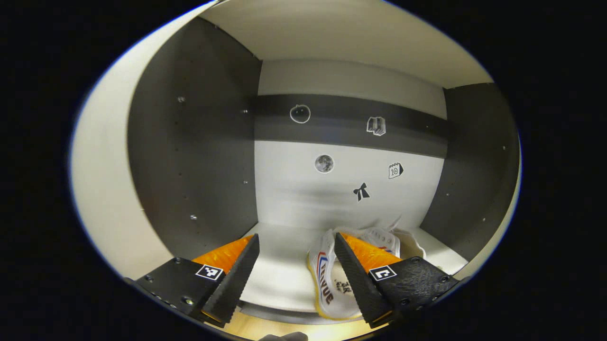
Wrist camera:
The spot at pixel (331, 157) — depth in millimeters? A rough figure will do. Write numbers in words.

three hundred twenty-one millimetres

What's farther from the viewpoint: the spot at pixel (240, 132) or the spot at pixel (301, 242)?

the spot at pixel (301, 242)

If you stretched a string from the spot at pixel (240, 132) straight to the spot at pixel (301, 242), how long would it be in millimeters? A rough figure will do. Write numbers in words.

three hundred two millimetres

